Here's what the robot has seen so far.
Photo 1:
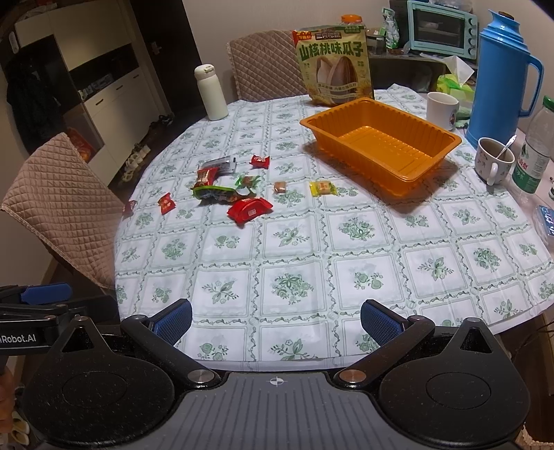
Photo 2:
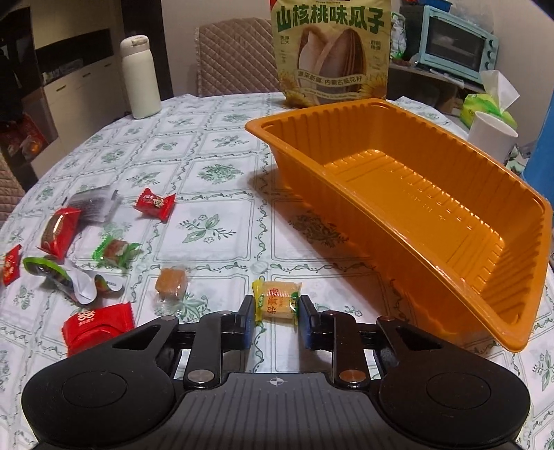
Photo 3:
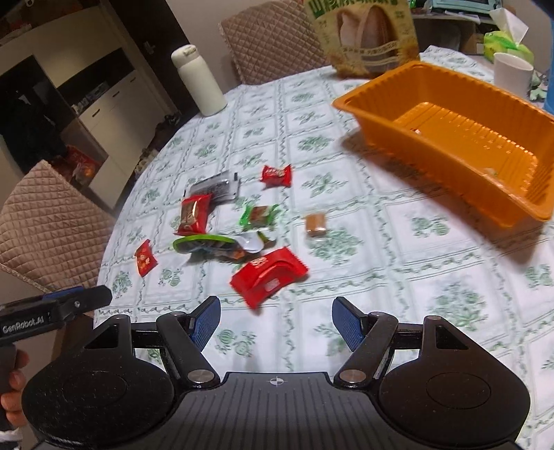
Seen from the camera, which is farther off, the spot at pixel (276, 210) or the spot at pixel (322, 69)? the spot at pixel (322, 69)
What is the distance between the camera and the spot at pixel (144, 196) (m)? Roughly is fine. 0.45 metres
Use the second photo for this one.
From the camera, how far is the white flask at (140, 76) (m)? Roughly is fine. 0.39 metres
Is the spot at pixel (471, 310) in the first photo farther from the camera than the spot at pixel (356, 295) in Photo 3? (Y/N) Y
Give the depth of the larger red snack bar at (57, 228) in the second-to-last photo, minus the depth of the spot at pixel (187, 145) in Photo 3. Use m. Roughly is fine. -0.31 metres
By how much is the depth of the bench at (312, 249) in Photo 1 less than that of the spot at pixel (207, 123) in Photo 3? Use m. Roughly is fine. 0.16 metres
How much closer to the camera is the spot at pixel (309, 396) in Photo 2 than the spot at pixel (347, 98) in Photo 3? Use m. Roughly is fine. 0.23 metres
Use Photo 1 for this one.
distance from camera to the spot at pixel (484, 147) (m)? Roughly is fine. 0.38 metres
